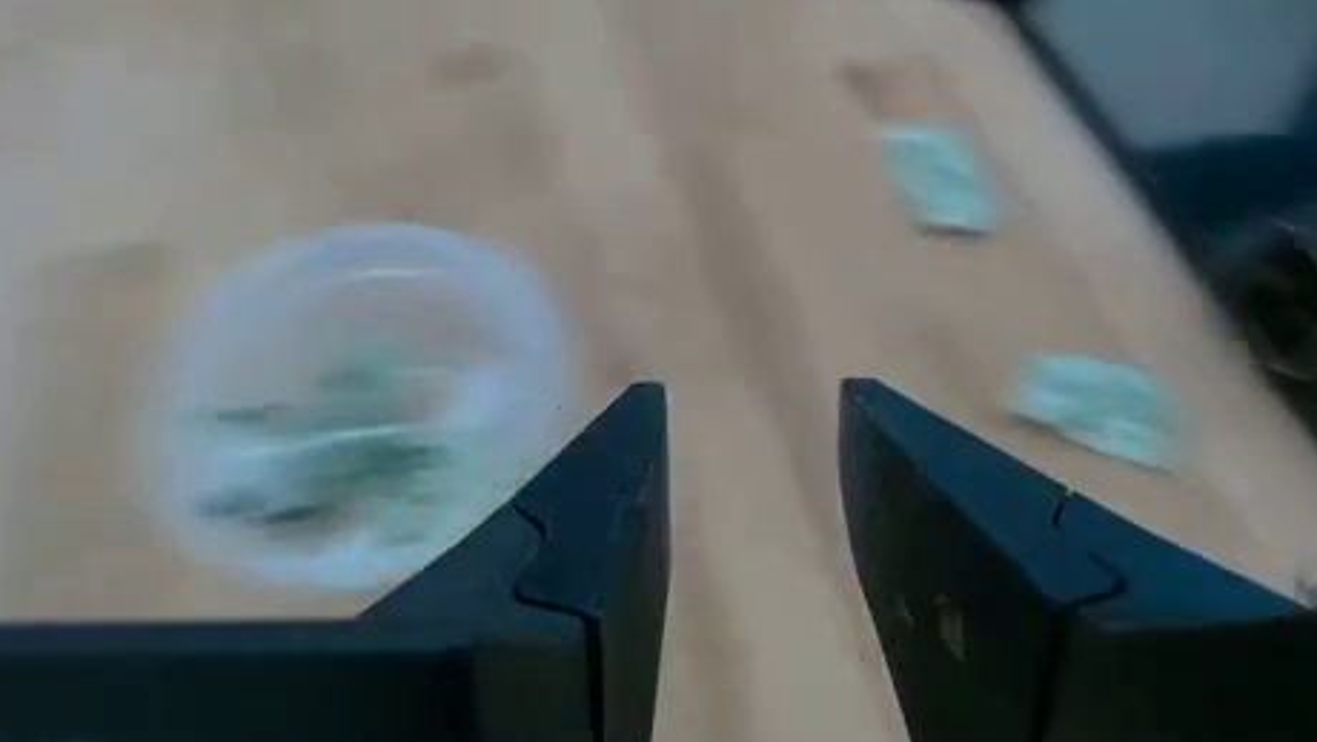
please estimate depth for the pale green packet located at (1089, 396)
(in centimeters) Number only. 32.4
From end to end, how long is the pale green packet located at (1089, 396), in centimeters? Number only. 5.5
